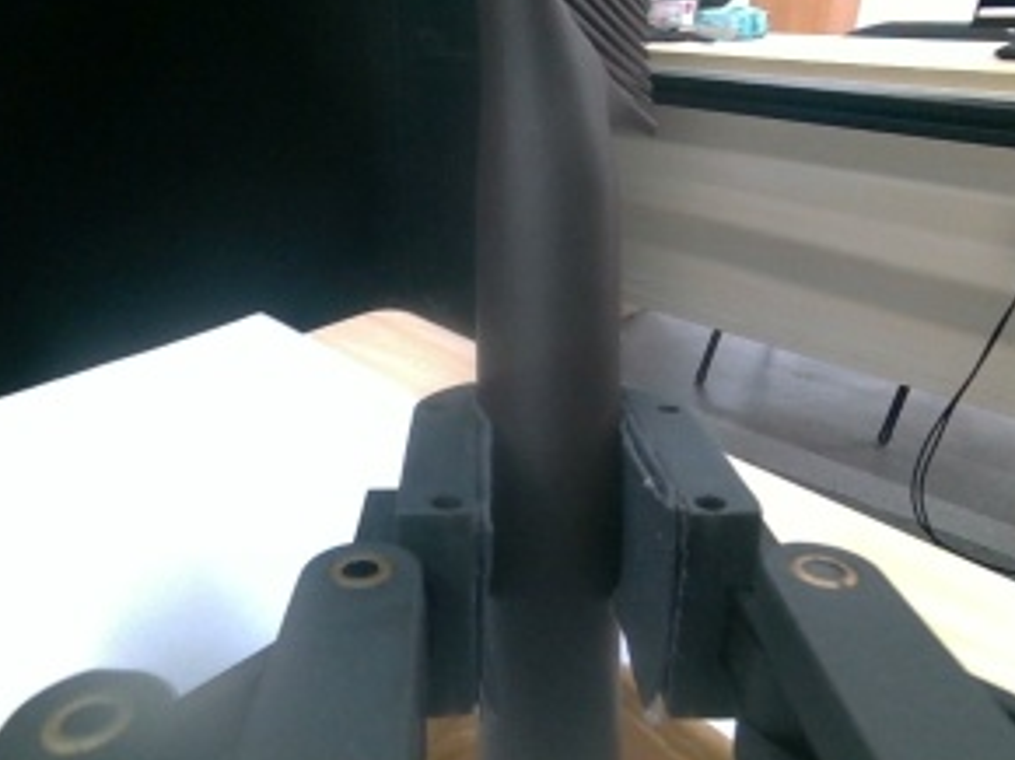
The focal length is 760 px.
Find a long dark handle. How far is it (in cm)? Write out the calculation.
Location: (544, 337)
Endpoints: (484, 406), (617, 405)
Size in pixels = sqrt((617 - 484)^2 + (406 - 405)^2) = 133 px
Physical size ≈ 1.6 cm
Distance = focal length * physical size / size in pixels = 760 * 1.6 / 133 = 9.1 cm
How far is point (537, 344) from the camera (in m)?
0.091
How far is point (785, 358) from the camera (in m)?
1.978
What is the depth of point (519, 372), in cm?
9.2
